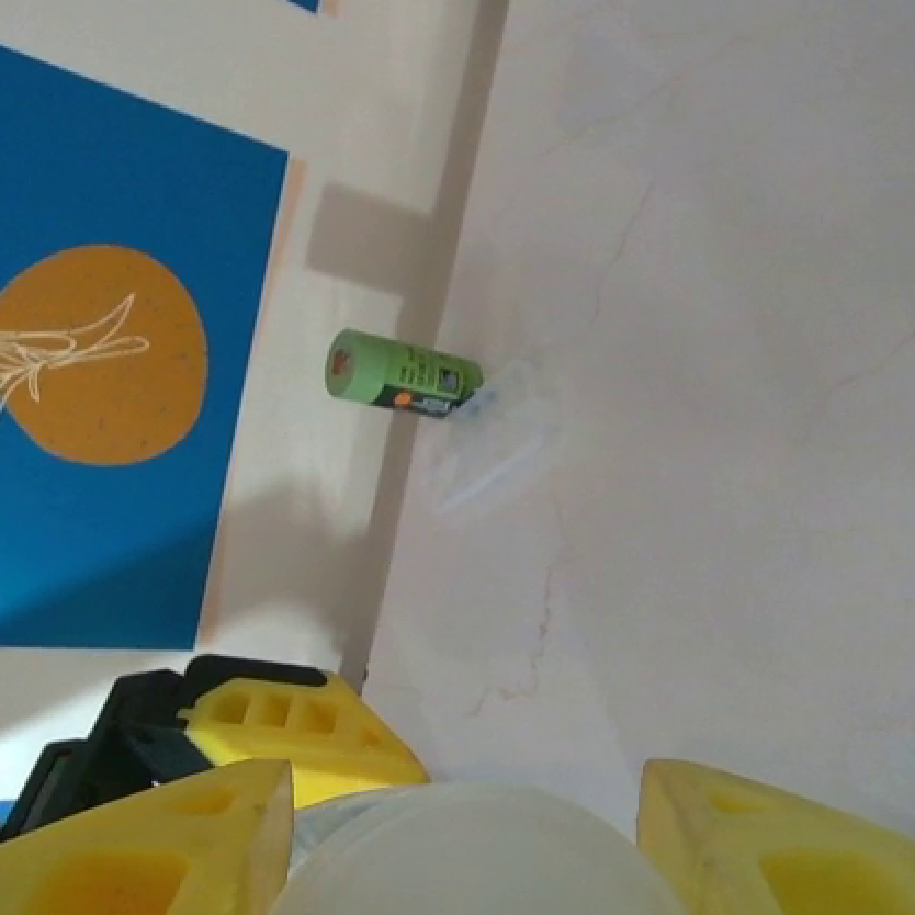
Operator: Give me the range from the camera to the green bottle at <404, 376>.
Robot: 60.7 cm
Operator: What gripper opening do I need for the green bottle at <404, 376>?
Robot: 4.7 cm
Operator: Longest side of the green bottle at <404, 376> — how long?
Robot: 10.9 cm
